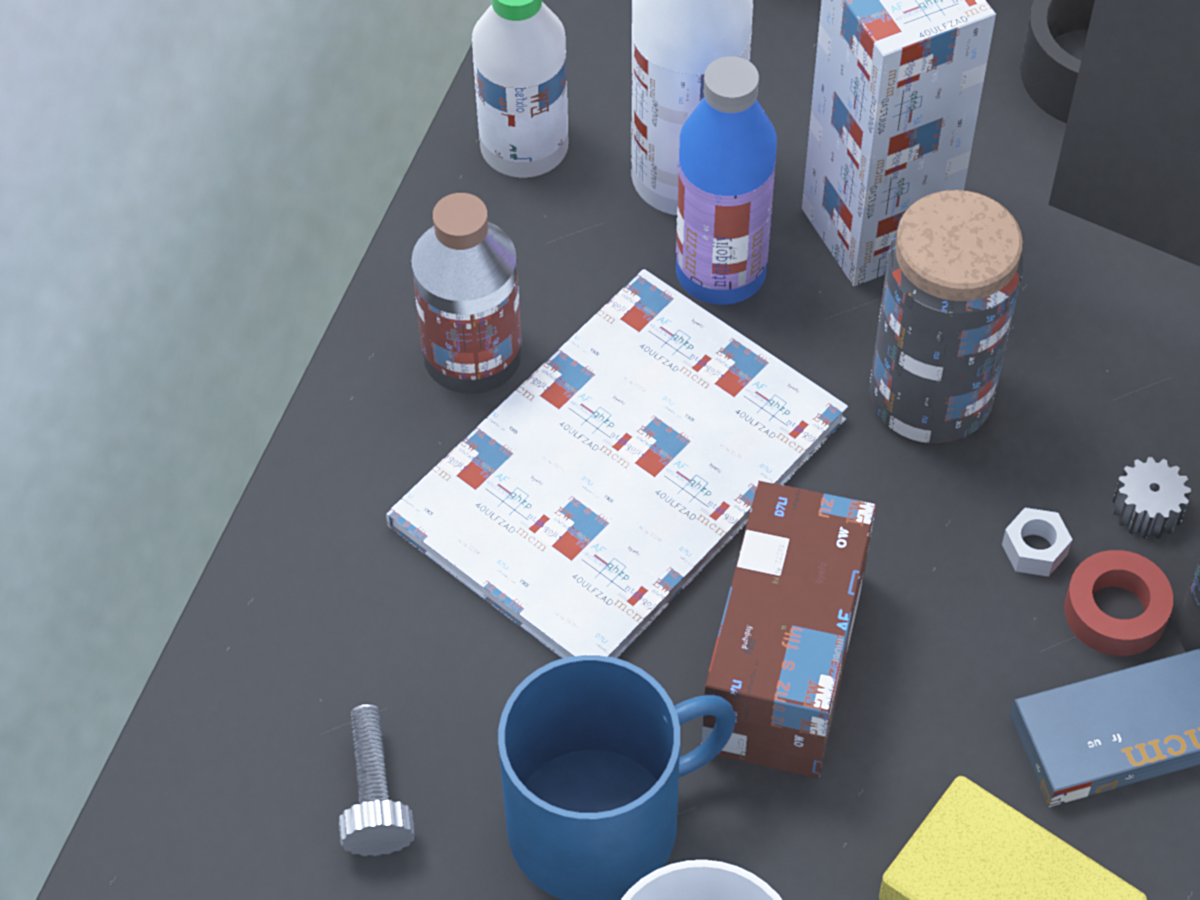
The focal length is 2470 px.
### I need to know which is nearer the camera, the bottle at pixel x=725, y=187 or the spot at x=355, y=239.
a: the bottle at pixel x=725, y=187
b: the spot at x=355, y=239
a

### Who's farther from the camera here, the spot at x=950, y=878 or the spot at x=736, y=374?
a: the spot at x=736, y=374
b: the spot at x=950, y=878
a

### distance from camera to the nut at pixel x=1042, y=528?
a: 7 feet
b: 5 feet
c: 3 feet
b

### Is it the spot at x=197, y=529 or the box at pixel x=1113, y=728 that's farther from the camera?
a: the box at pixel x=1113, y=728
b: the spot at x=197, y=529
b

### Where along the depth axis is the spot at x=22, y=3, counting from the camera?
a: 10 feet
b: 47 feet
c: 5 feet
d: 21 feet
c

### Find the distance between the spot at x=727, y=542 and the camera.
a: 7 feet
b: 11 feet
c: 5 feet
c

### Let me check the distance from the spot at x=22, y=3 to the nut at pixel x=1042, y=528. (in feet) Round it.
2 feet.

